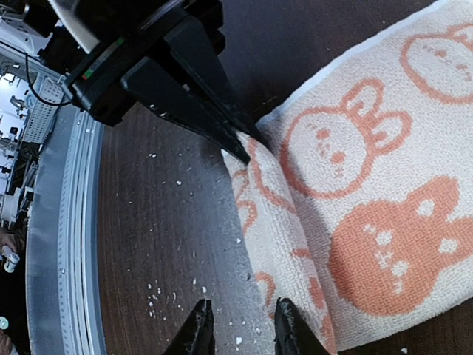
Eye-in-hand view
pointing at the towel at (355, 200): required horizontal and vertical move
Answer:
right: 49 mm and up: 37 mm
I need the approach-axis distance from the fingertips to the towel.
Answer:
approx. 27 mm
